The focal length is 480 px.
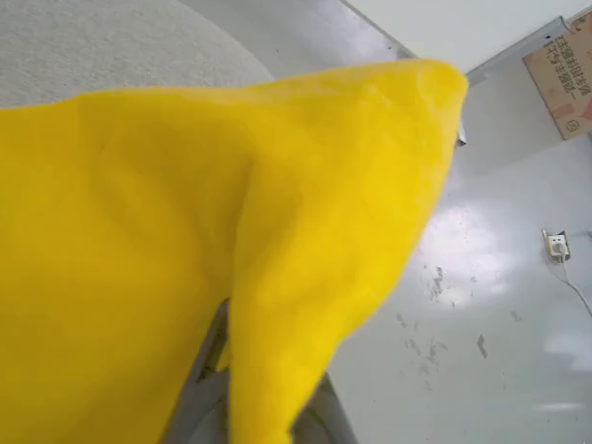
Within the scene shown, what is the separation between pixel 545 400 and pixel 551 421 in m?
0.06

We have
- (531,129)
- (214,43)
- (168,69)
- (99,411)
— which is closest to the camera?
(99,411)

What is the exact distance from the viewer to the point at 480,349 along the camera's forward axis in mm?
1280

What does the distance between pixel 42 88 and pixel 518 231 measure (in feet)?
5.61

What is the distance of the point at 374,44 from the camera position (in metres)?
1.29

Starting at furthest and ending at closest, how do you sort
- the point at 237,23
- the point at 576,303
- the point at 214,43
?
1. the point at 576,303
2. the point at 237,23
3. the point at 214,43

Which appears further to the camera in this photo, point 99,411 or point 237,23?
point 237,23

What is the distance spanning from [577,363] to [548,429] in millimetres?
362

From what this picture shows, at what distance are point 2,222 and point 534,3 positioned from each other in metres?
1.30

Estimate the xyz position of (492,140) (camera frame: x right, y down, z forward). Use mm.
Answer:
(689, -281, 1807)

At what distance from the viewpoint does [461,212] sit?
4.806 feet

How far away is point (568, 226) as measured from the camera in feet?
6.63

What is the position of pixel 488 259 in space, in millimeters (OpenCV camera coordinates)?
(560, 115, 1475)

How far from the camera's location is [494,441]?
46.72 inches

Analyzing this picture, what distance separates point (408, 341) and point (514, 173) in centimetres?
101.4

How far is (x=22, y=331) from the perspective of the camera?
12.2 cm

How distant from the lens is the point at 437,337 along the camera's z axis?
46.18 inches

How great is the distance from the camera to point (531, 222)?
5.868 ft

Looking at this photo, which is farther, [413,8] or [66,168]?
[413,8]

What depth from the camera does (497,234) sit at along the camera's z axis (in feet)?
5.18

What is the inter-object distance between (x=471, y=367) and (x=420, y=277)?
0.867ft

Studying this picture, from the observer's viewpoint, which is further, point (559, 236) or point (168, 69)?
point (559, 236)

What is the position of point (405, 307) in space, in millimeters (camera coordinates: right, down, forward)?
(252, 199, 1131)
